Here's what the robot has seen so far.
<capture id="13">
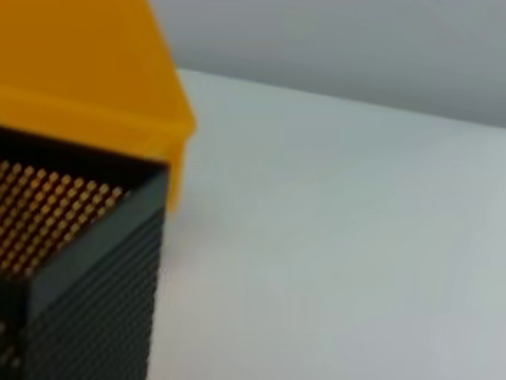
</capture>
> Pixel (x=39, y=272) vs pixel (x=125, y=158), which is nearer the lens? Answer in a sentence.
Pretty sure it's pixel (x=39, y=272).
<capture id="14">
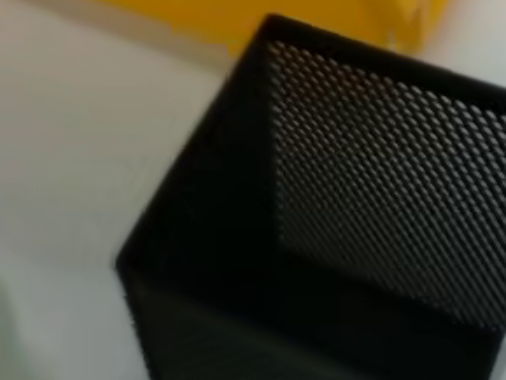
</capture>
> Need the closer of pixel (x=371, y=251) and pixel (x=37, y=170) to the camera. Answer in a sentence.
It looks like pixel (x=371, y=251) is nearer.
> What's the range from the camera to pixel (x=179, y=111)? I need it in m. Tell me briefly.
Around 0.351 metres.
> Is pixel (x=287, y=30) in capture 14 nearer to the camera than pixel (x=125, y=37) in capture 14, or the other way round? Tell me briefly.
Closer: pixel (x=287, y=30) in capture 14
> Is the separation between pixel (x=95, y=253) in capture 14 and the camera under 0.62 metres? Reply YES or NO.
YES
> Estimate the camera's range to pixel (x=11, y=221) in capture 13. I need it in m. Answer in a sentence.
The camera is 0.255 metres from pixel (x=11, y=221) in capture 13.
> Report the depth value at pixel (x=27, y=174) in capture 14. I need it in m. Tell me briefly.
0.342 metres.
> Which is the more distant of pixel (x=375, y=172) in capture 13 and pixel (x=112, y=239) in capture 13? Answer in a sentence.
Pixel (x=375, y=172) in capture 13, it's more distant.
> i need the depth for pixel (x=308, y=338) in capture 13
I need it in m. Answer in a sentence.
It's roughly 0.407 metres from the lens.
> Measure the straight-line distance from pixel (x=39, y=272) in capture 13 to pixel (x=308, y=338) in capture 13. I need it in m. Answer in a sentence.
I get 0.238 metres.
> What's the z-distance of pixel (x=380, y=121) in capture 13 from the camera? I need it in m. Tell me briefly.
Roughly 0.709 metres from the viewpoint.
